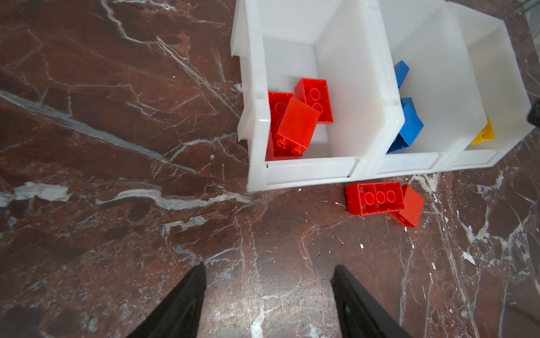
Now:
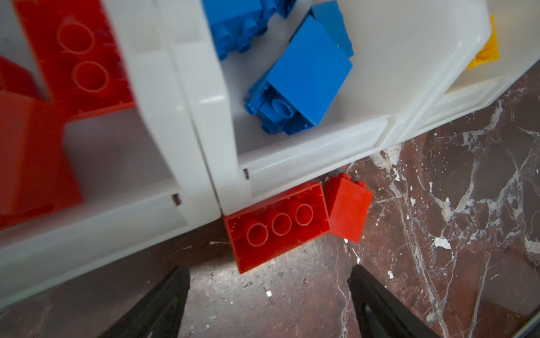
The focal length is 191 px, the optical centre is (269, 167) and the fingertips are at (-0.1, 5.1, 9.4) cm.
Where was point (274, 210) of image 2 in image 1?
[377, 188]
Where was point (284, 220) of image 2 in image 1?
[381, 196]
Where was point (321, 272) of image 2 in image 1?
[391, 245]
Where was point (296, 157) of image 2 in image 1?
[398, 159]
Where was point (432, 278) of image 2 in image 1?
[463, 282]
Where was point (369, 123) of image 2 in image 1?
[429, 154]
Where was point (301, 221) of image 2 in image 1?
[390, 199]
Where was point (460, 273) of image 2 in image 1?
[484, 287]
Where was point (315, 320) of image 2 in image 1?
[387, 278]
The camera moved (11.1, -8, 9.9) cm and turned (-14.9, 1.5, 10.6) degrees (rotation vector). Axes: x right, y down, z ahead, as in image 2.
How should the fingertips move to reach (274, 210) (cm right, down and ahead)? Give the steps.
Match in image 1: (377, 188)
Lens distortion: small
Corrected for the turn = (377, 188) rotated by (14.9, -1.5, -10.6) degrees = (370, 118)
Disparity in x = 370 - 274 = 96 px
Pixels from centre = 370 - 269 = 101 px
Depth = (focal length * move right - pixels from centre * move ahead) / disparity = (191 * 11.1 - 101 * 9.9) / 96 = (2120.1 - 999.9) / 96 = 1120.2 / 96 = 11.7 cm
Right of the camera ≈ 0.3 cm
Down from the camera ≈ 2.4 cm
From the fingertips = (right, down, depth) - fingertips = (0.3, 2.4, 11.7) - (-0.1, 5.1, 9.4) = (0.4, -2.7, 2.3) cm
Is that point where the fingertips would close? no
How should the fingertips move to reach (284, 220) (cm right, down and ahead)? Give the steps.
Match in image 1: (381, 196)
Lens distortion: small
Corrected for the turn = (381, 196) rotated by (14.9, -1.5, -10.6) degrees = (374, 126)
Disparity in y = 126 - 220 = -94 px
Pixels from centre = 126 - 167 = -41 px
Depth = (focal length * move down - pixels from centre * move ahead) / disparity = (191 * (-8) - (-41) * 9.9) / (-94) = (-1528 - (-405.9)) / (-94) = -1122.1 / (-94) = 11.9 cm
Right of the camera ≈ 1.0 cm
Down from the camera ≈ 3.1 cm
From the fingertips = (right, down, depth) - fingertips = (1.0, 3.1, 11.9) - (-0.1, 5.1, 9.4) = (1.1, -2.0, 2.5) cm
Is that point where the fingertips would close? no
